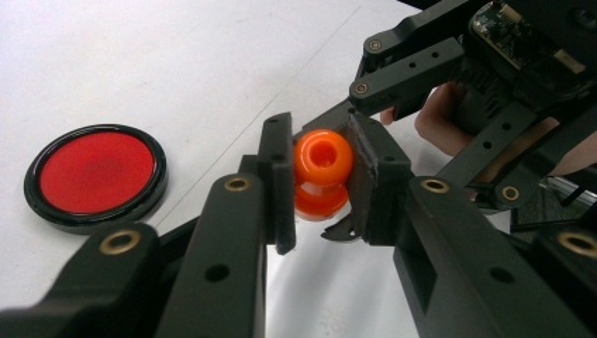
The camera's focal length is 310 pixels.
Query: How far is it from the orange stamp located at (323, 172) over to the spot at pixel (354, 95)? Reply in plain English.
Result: Just about 5.3 cm.
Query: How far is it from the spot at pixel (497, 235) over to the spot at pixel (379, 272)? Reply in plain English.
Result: Just about 12.5 cm.
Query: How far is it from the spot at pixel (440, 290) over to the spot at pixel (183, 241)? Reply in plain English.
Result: Just about 5.9 cm.
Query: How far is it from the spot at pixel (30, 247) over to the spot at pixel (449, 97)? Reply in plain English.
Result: Just about 23.0 cm.
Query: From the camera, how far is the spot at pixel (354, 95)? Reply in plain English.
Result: 13.8 cm, roughly.
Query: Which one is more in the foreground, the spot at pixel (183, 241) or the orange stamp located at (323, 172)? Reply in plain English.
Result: That's the spot at pixel (183, 241).
